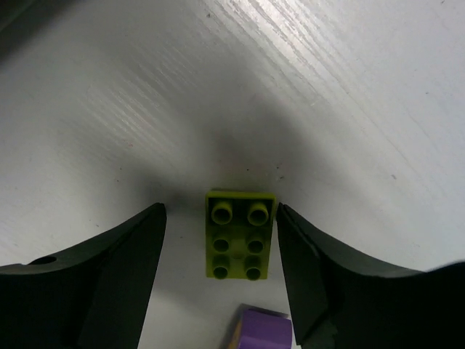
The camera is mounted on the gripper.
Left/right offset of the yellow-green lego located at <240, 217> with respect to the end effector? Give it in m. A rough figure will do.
right 0.01 meters
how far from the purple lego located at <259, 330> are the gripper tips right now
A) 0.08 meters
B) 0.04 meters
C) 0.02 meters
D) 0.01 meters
A
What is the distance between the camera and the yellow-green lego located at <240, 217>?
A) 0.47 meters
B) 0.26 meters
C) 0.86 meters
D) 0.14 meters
D
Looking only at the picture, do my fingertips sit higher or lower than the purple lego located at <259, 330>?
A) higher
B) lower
A
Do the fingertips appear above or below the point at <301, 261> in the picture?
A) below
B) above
B
